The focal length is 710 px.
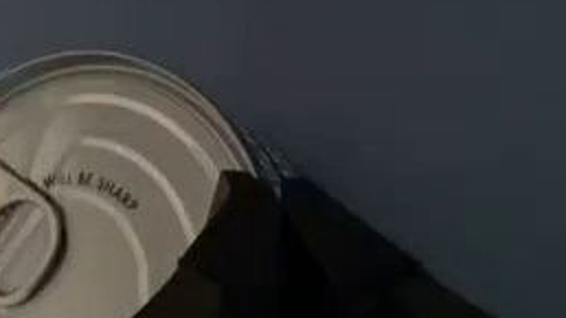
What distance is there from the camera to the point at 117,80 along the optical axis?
0.419 feet

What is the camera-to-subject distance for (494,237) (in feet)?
0.497

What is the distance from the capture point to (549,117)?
0.154 meters

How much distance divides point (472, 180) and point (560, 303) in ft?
0.094

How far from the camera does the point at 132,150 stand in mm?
123

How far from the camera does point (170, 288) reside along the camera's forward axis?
2.79 inches

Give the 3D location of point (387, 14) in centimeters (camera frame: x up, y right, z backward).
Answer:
(3.4, 2.4, -16.7)

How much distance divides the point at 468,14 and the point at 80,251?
100 millimetres

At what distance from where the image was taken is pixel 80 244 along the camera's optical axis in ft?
0.401

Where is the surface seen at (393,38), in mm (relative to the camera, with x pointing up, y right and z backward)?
(28, 25, -166)

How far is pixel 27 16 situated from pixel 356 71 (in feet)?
0.311

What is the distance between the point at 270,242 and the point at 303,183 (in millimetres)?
25

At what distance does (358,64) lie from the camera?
0.547 ft

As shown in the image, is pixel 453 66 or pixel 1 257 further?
pixel 453 66

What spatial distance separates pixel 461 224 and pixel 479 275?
11 millimetres

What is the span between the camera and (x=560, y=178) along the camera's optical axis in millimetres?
151

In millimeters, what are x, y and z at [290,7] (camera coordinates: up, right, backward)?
(38, 2, -174)

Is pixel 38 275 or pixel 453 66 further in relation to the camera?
pixel 453 66

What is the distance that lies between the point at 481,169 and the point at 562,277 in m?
0.026

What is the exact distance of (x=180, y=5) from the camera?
18.1 cm
